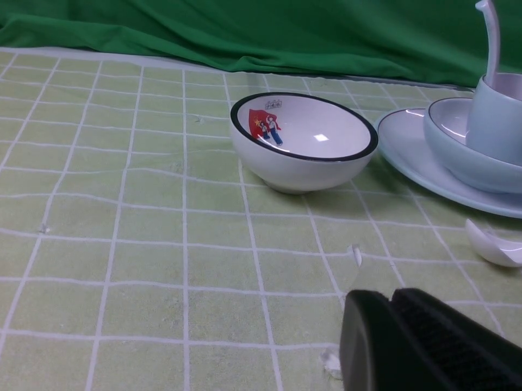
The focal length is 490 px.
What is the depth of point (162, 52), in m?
0.605
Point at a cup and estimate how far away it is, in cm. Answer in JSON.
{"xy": [504, 136], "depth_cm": 38.1}
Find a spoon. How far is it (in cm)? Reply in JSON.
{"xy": [512, 254], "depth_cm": 34.5}
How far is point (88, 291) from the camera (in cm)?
29.0
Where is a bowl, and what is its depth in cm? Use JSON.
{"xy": [304, 140], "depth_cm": 41.9}
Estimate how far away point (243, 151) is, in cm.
36.7
